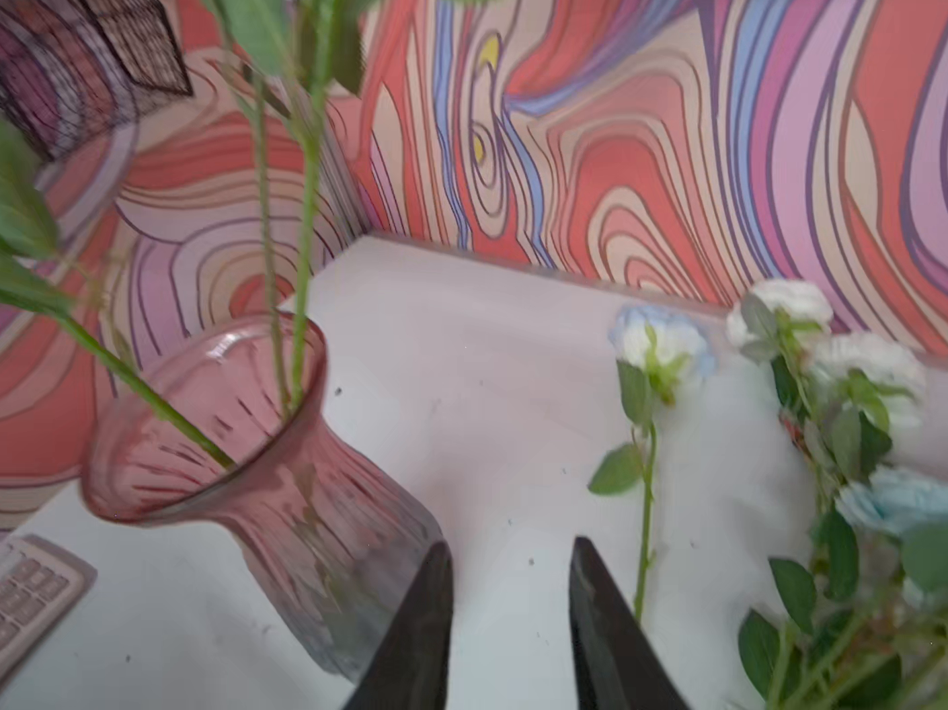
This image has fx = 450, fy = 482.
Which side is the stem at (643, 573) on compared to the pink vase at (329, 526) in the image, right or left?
right

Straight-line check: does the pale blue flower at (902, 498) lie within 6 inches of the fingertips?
no

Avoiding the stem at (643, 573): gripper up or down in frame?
up

